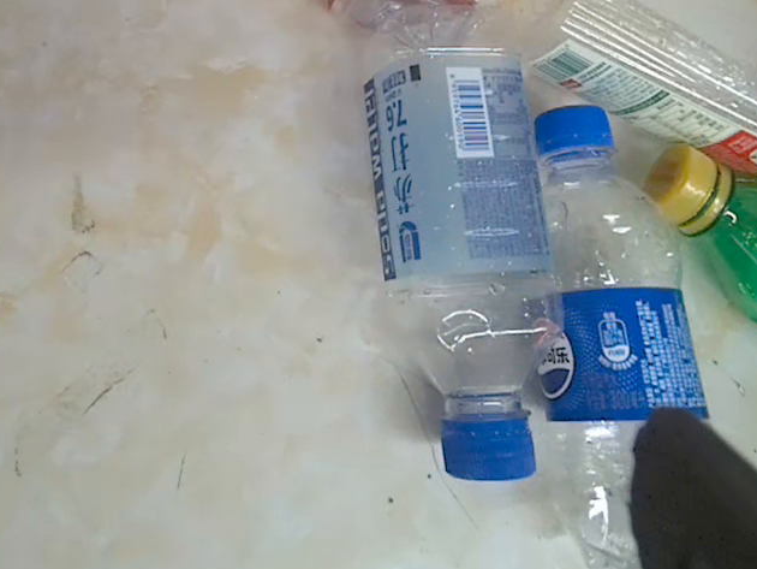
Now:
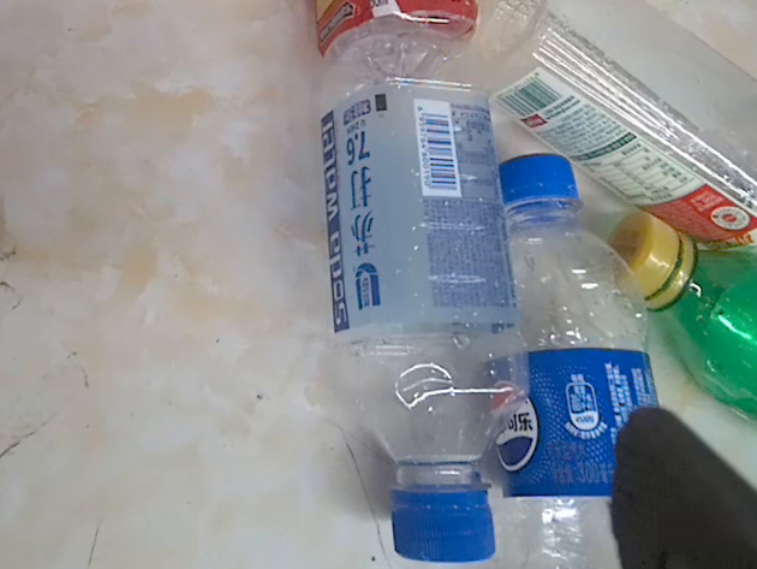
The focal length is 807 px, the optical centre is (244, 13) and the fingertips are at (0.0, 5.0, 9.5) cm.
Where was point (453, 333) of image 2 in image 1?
[489, 282]
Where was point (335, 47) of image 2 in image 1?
[350, 12]
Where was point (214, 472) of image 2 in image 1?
[282, 406]
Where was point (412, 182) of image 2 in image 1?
[447, 145]
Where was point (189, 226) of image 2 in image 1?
[247, 192]
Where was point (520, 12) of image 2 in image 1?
out of view
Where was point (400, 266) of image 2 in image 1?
[438, 223]
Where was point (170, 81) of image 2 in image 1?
[221, 59]
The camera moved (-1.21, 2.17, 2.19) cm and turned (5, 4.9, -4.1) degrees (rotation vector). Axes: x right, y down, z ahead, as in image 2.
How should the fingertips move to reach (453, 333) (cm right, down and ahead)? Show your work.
Same point in image 1: (489, 282)
Lens distortion: small
Corrected for the turn = (489, 282) rotated by (-5, -4.9, 4.1) degrees = (400, 371)
Disparity in x = 400 - 453 = -53 px
Pixels from centre = 400 - 244 = 156 px
Depth = (focal length × move right - pixels from centre × move ahead) / disparity = (807 × (-1.21) - 156 × 2.19) / (-53) = (-976.47 - 341.64) / (-53) = -1318.11 / (-53) = 24.9 cm
Right of the camera ≈ 6.5 cm
Down from the camera ≈ 9.3 cm
From the fingertips = (right, down, depth) - fingertips = (6.5, 9.3, 24.9) - (0.0, 5.0, 9.5) = (6.5, 4.3, 15.4) cm
Would the fingertips close on that exact spot? no
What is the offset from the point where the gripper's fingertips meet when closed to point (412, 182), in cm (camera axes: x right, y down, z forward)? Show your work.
Same point in image 1: (447, 145)
Lens distortion: small
Corrected for the turn = (447, 145) rotated by (-5, -4.9, 4.1) degrees = (366, 227)
Disparity in x = 366 - 412 = -46 px
Pixels from centre = 366 - 244 = 122 px
Depth = (focal length × move right - pixels from centre × move ahead) / disparity = (807 × (-1.21) - 122 × 2.19) / (-46) = (-976.47 - 267.18) / (-46) = -1243.65 / (-46) = 27.0 cm
Right of the camera ≈ 5.6 cm
Down from the camera ≈ 5.3 cm
From the fingertips = (right, down, depth) - fingertips = (5.6, 5.3, 27.0) - (0.0, 5.0, 9.5) = (5.6, 0.3, 17.5) cm
Would the fingertips close on that exact spot? no
